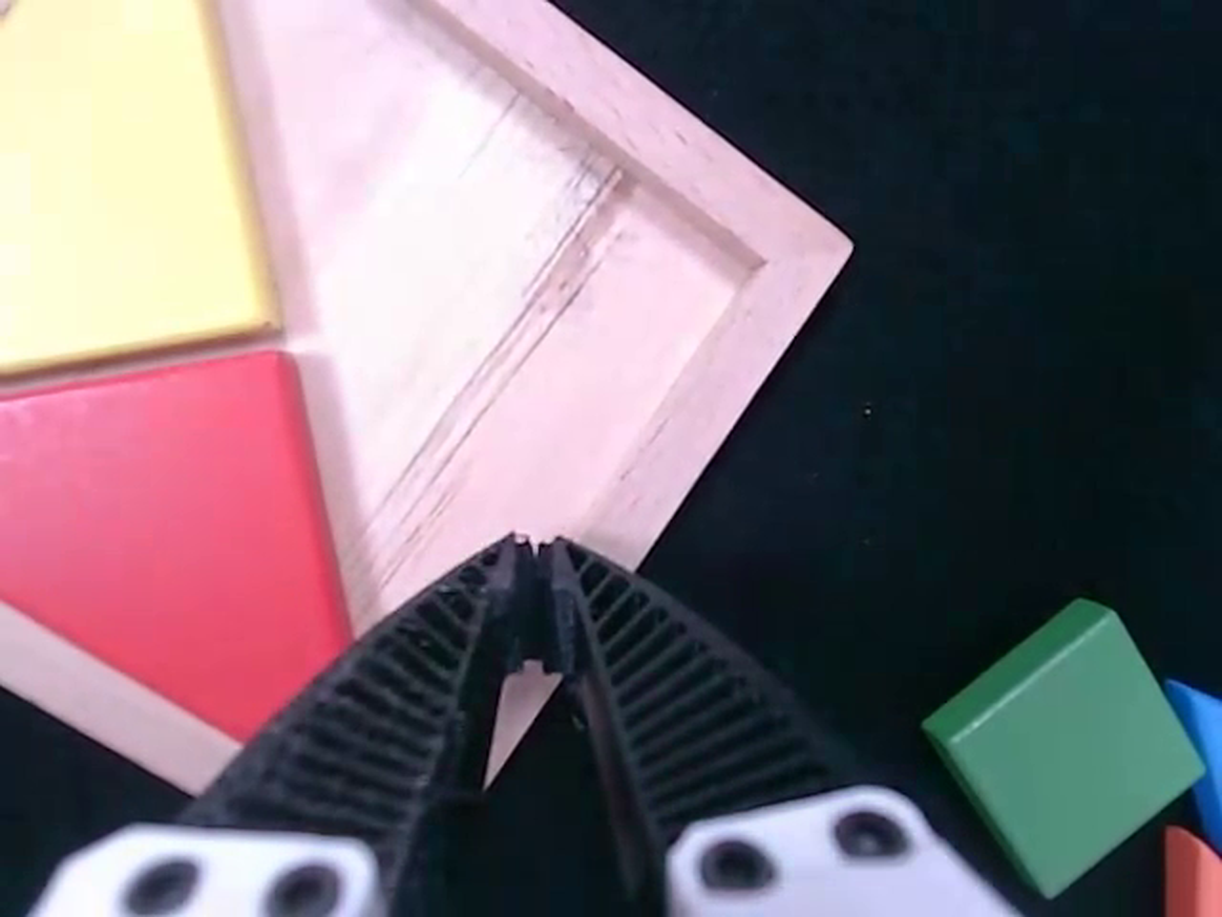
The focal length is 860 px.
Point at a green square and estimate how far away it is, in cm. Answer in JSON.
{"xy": [1066, 746], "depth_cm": 13.8}
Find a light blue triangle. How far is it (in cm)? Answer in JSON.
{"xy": [1198, 711], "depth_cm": 14.2}
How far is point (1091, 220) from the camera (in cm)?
14.4
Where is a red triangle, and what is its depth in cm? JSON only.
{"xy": [163, 520], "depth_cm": 12.3}
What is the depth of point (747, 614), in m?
0.139
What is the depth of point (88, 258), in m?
0.118
